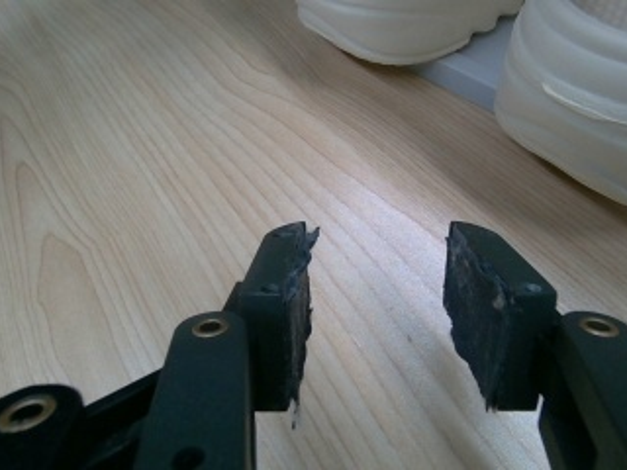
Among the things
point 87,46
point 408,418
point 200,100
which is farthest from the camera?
point 87,46

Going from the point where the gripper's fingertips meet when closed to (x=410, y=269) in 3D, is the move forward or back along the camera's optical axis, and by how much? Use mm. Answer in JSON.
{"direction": "forward", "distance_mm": 36}

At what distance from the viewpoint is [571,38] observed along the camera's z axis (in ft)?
0.327

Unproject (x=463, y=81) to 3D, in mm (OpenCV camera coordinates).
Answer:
(63, -64, 174)

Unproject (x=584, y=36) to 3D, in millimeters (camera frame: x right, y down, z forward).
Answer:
(65, -48, 97)

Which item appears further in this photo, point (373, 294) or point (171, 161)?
point (171, 161)

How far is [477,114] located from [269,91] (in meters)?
0.101

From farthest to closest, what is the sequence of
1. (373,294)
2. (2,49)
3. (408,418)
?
(2,49), (373,294), (408,418)

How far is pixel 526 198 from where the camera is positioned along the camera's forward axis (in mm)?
150

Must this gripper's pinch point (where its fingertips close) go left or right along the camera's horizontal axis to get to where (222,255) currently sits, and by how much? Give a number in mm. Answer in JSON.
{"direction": "left", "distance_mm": 53}

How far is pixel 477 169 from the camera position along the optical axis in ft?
0.528

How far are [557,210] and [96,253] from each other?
185 millimetres

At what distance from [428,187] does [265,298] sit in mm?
107

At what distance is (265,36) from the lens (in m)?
0.237

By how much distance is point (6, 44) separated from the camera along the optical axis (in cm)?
30.4

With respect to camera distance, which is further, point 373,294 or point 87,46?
point 87,46

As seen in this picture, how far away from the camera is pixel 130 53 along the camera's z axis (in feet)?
0.859

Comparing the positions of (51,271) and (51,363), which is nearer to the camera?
(51,363)

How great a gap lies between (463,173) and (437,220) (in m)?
0.023

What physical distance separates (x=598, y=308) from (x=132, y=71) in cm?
25.8

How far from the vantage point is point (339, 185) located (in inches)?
6.85

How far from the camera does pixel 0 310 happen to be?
187 mm

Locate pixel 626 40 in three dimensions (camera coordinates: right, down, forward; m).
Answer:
(0.071, -0.044, 0.091)

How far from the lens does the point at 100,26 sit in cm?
28.6

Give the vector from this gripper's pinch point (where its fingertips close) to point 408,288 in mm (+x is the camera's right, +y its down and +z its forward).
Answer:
(16, 12, 33)

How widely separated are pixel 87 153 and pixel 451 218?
18.3 cm

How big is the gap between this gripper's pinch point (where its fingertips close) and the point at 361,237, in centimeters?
4.8
